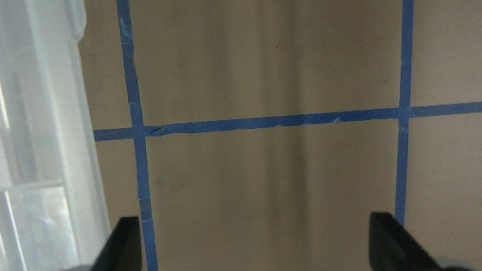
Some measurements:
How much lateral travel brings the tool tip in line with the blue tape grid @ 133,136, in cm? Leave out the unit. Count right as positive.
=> -9.1
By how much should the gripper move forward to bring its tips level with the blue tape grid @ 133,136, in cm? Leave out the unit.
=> 16.7
